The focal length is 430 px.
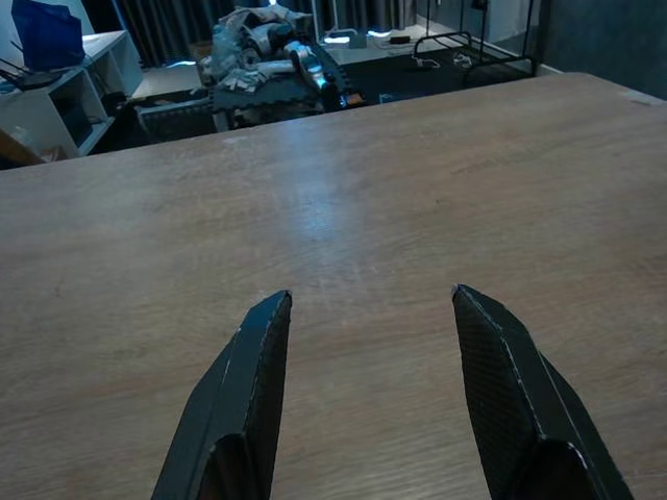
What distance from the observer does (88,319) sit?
28.5 cm

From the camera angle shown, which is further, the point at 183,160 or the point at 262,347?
the point at 183,160

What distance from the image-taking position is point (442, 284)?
27.5 centimetres

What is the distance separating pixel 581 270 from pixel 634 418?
4.01 inches

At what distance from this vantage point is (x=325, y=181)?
15.69 inches

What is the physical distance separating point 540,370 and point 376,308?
189 millimetres

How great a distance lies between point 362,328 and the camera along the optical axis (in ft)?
0.82

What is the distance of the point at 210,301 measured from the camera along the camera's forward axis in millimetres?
286

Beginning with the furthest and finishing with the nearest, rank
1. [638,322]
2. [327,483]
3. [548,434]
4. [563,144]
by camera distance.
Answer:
[563,144] → [638,322] → [327,483] → [548,434]

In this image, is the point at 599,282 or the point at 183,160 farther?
the point at 183,160

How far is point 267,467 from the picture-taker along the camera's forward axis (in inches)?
3.13

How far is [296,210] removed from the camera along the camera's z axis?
36.4 centimetres

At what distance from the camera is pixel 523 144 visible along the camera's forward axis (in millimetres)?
420

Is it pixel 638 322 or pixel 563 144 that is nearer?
pixel 638 322

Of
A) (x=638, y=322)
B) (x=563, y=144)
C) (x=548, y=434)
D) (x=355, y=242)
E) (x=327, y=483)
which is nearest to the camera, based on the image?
(x=548, y=434)

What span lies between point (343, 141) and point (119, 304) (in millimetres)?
278

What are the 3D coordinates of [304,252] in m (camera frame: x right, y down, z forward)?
(-0.024, 0.002, 0.317)

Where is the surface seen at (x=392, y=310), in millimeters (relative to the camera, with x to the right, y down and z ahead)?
(33, 37, 260)

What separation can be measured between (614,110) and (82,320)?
1.752 ft

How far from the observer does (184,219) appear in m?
0.37

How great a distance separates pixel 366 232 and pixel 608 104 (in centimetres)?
34.7

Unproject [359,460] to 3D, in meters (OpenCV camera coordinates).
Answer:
(0.009, 0.094, 0.191)

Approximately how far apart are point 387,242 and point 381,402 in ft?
0.44
